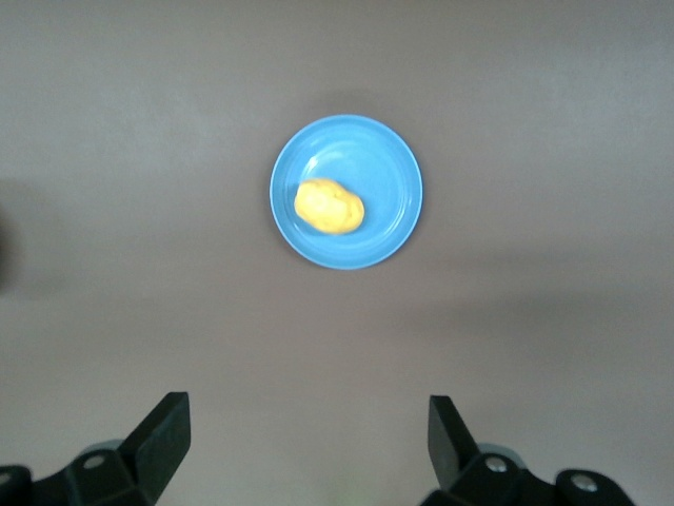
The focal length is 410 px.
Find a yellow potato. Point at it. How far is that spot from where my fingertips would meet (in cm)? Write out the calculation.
Where the fingertips would meet: pixel (312, 403), depth ~ 16.4 cm
Yellow potato: pixel (335, 211), depth ~ 50.7 cm
Forward = object depth - fingertip depth = 50.7 - 16.4 = 34.3 cm
Right of the fingertips ~ 0.5 cm
Down from the fingertips ~ -11.3 cm
Straight-line distance = sqrt(forward**2 + right**2 + down**2) = sqrt(34.3**2 + 0.5**2 + (-11.3)**2) = 36.1 cm
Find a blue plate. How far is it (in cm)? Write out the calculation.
Location: (350, 150)
Edge pixels: (345, 115), (345, 269)
Size in pixels = 269 - 115 = 154 px
True size ~ 20.2 cm
Depth = focal length * true size / size in pixels = 410 * 20.2 / 154 = 53.8 cm
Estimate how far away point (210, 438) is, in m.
0.632
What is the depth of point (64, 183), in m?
0.563
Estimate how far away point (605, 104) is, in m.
0.528
